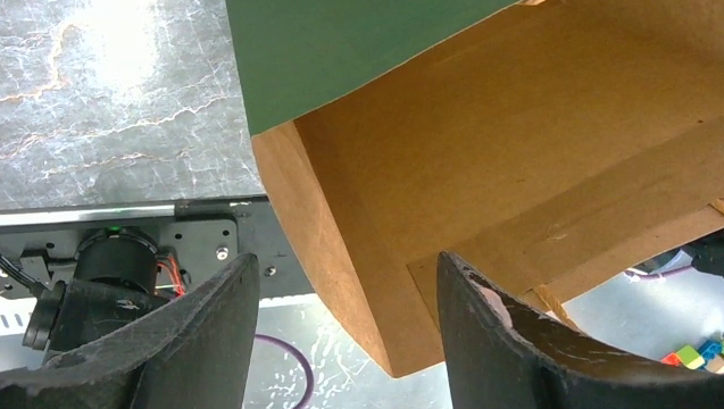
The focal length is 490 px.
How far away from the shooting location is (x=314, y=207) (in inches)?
6.18

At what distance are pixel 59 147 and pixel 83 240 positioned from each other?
0.079 m

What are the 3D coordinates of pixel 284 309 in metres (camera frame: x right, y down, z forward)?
(-0.081, 0.109, 0.512)

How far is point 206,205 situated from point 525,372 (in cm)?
38.7

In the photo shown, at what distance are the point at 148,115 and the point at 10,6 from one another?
0.350 ft

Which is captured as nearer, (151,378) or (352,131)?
(151,378)

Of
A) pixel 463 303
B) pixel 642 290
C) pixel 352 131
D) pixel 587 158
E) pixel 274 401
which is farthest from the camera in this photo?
pixel 642 290

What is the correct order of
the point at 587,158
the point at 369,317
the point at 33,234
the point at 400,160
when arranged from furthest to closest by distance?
the point at 33,234
the point at 400,160
the point at 587,158
the point at 369,317

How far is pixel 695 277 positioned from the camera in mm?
688

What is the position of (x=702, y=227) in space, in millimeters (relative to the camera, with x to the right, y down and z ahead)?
(125, 9, 182)

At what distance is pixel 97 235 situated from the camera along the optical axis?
393 millimetres

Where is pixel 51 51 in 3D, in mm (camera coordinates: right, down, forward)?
(-212, -104, 328)

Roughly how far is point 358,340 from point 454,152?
12.8cm

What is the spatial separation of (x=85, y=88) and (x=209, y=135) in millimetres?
93

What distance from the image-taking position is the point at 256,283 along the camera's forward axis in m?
0.142

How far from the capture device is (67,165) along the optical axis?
14.69 inches

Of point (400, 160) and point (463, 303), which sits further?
point (400, 160)

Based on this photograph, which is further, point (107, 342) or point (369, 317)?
point (369, 317)

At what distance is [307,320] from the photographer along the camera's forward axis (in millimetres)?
531

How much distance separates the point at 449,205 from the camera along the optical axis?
231mm

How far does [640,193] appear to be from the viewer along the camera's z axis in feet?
0.657

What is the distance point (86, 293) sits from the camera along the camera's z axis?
30.8 centimetres

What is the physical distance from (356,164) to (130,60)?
0.195m
